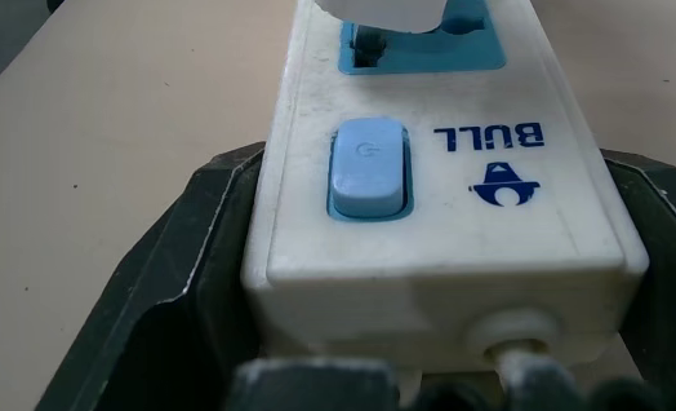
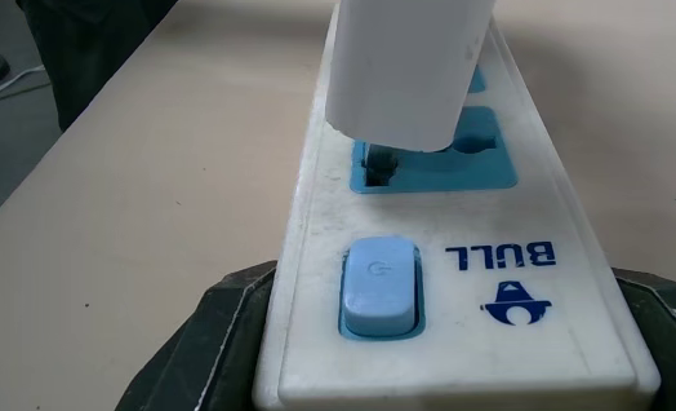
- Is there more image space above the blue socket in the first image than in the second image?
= no
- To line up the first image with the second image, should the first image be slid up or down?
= down
